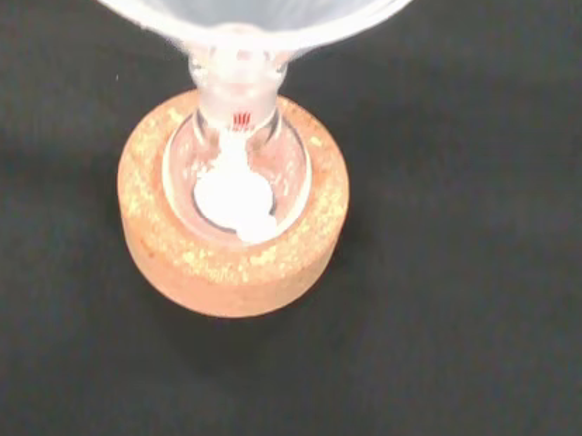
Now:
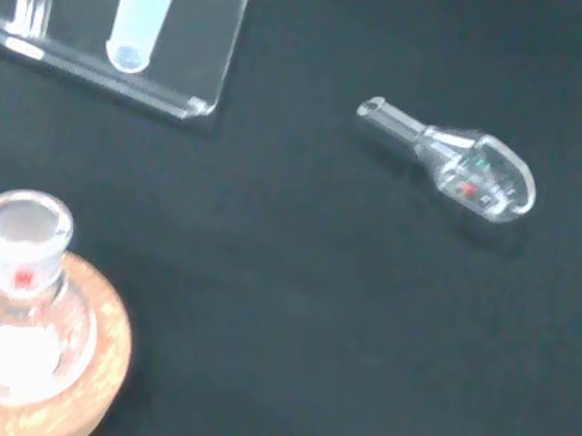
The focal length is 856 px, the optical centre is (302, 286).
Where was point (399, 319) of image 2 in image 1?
out of view
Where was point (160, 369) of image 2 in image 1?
[380, 205]
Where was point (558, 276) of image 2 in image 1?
out of view
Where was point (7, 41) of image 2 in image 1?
out of view
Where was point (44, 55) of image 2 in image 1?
out of view
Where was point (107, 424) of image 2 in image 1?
[335, 265]
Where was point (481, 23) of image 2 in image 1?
out of view
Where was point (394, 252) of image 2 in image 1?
out of view
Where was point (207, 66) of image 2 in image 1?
out of view
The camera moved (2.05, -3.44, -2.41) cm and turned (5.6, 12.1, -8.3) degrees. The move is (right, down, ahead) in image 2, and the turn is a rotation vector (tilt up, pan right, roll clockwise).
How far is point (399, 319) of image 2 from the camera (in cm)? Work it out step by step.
In image 1: out of view, so can't triangulate
Estimated depth ≈ 42.0 cm
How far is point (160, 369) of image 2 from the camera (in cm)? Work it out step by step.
In image 1: (380, 205)
Lens distortion: small
With the camera's turn undone = (380, 205) rotated by (-5.6, -12.1, 8.3) degrees = (204, 288)
Disparity in y = 288 - 369 = -81 px
Pixels from centre = 288 - 286 = 2 px
Depth = (focal length · move down - pixels from centre · move ahead) / disparity = (856 · (-3.44) - 2 · (-2.41)) / (-81) = (-2944.64 - (-4.82)) / (-81) = -2939.82 / (-81) = 36.3 cm
